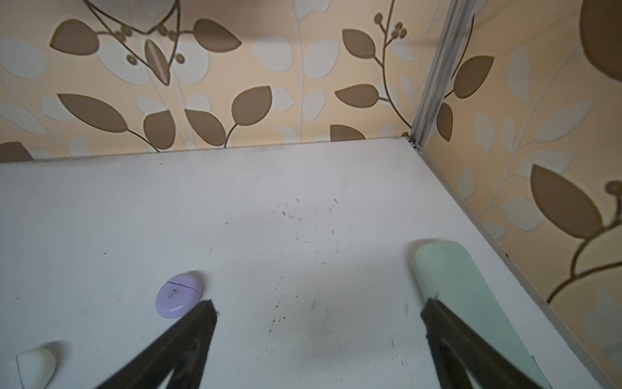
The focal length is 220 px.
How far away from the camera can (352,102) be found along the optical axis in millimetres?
536

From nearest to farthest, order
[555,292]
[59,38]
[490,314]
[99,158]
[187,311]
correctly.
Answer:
[490,314] → [187,311] → [555,292] → [59,38] → [99,158]

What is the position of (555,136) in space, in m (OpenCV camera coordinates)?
(0.340, -0.070, 0.313)

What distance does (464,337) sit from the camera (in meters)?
0.07

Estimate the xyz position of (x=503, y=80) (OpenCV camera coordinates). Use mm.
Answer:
(322, -178, 382)

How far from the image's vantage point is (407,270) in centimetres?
31.2

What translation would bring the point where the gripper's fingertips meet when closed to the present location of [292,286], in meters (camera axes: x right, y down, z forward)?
(-0.035, 0.073, 0.200)

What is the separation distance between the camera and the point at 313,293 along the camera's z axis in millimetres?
287

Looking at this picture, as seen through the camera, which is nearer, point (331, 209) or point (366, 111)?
point (331, 209)

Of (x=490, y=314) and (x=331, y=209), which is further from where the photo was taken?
(x=331, y=209)

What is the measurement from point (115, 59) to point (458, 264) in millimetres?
668

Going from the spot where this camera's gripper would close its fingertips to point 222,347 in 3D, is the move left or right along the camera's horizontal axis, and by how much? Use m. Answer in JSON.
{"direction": "left", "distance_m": 0.108}

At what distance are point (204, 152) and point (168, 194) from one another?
0.14 metres

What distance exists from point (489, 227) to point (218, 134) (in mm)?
626

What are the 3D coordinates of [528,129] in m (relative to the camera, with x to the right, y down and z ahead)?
(0.333, -0.088, 0.348)

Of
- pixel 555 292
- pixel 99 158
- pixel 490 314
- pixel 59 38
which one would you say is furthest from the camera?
pixel 99 158

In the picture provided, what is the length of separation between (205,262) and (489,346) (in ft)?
1.11

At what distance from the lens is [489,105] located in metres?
0.41

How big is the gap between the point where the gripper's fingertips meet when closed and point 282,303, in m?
0.21

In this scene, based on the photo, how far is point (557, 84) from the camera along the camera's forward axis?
30.7 centimetres

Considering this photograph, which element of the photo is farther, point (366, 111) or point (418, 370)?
point (366, 111)

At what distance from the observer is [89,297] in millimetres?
281

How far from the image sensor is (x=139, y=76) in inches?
17.58

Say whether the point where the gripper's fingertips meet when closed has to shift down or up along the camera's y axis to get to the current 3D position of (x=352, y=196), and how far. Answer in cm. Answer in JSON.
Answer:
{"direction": "up", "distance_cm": 3.6}

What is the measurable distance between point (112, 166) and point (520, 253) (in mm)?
814

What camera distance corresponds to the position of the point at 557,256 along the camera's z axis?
317 mm

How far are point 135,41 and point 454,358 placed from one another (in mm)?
604
